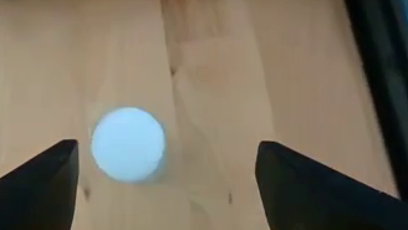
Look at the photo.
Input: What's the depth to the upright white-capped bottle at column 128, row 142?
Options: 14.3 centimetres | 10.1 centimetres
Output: 14.3 centimetres
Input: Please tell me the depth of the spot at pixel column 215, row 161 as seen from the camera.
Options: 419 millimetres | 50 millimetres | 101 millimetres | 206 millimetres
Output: 206 millimetres
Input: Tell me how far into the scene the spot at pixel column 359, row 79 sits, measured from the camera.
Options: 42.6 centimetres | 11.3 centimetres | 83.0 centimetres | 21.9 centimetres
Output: 21.9 centimetres
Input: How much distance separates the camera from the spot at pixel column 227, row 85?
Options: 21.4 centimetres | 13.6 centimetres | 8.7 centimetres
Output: 21.4 centimetres
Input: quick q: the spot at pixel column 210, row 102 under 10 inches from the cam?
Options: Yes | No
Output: Yes
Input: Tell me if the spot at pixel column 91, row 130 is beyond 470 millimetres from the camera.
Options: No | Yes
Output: No
